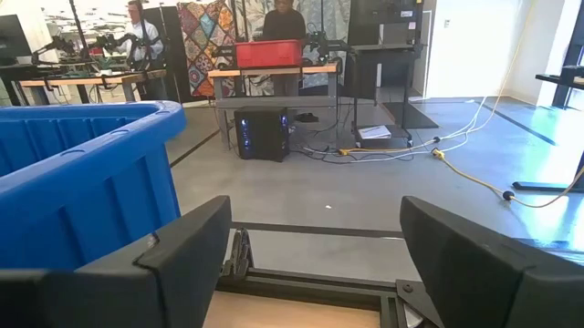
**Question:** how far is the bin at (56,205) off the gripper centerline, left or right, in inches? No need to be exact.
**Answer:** Something like 4in left.

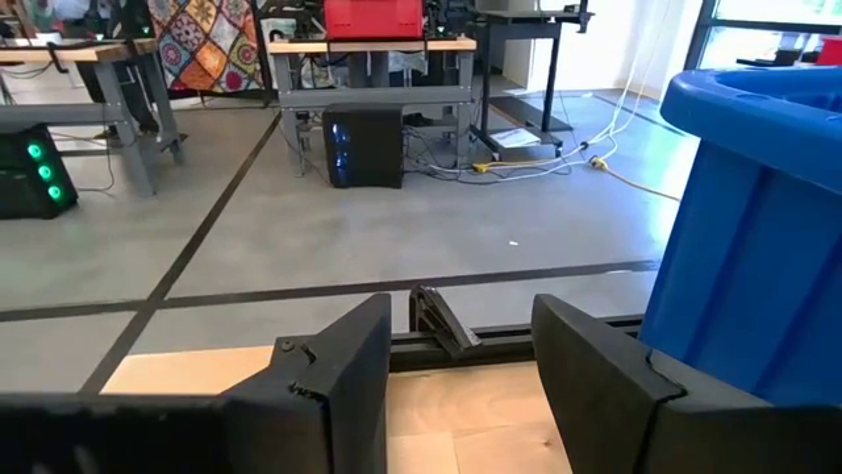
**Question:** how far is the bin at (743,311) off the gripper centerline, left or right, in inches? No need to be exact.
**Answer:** Something like 4in right.

